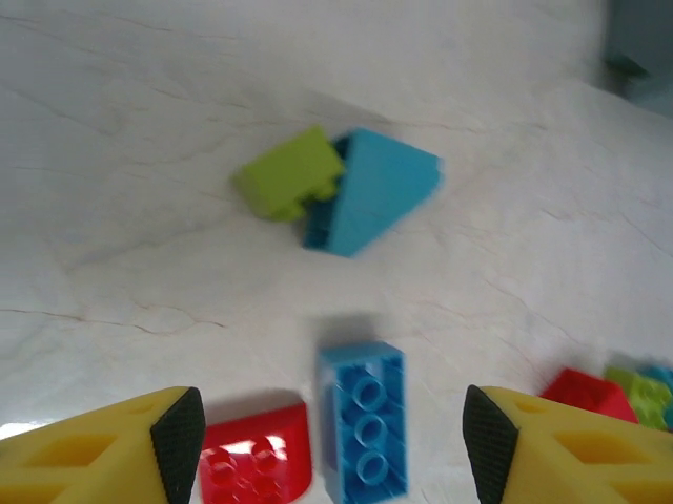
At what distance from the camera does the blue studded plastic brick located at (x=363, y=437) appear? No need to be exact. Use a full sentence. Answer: The blue studded plastic brick located at (x=363, y=437) has a depth from the camera of 17 cm.
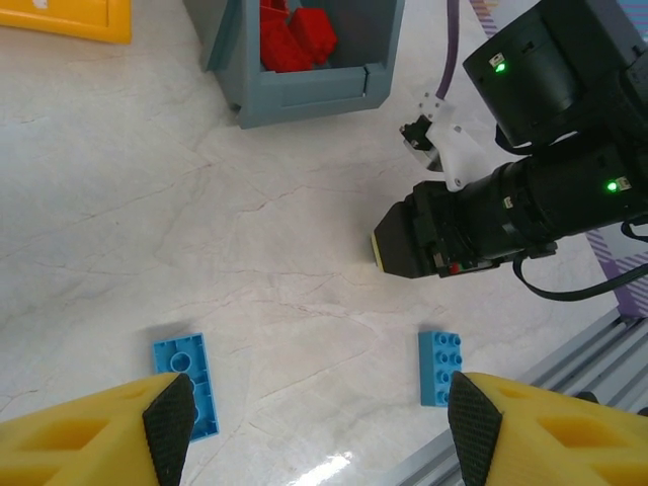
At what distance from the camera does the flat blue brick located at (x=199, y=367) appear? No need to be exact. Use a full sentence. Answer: The flat blue brick located at (x=199, y=367) has a depth from the camera of 26 cm.
